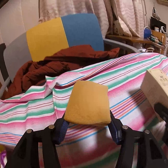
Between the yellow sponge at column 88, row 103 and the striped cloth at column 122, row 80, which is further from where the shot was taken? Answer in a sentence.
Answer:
In this photo, of the striped cloth at column 122, row 80 and the yellow sponge at column 88, row 103, the more distant one is the striped cloth.
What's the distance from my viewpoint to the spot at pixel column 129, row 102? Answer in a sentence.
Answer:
The distance from the camera to the spot at pixel column 129, row 102 is 14.6 centimeters.
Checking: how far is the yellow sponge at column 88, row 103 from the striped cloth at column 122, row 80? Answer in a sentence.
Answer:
The vector from the yellow sponge at column 88, row 103 to the striped cloth at column 122, row 80 has a length of 15.2 centimeters.
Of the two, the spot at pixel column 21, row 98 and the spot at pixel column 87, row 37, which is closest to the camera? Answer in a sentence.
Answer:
Of the spot at pixel column 21, row 98 and the spot at pixel column 87, row 37, the camera is closer to the spot at pixel column 21, row 98.
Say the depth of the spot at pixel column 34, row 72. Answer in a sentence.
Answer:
In this image, the depth of the spot at pixel column 34, row 72 is roughly 31.5 centimeters.
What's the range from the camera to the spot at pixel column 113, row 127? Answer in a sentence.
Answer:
Judging by eye, the spot at pixel column 113, row 127 is 7.2 centimeters from the camera.
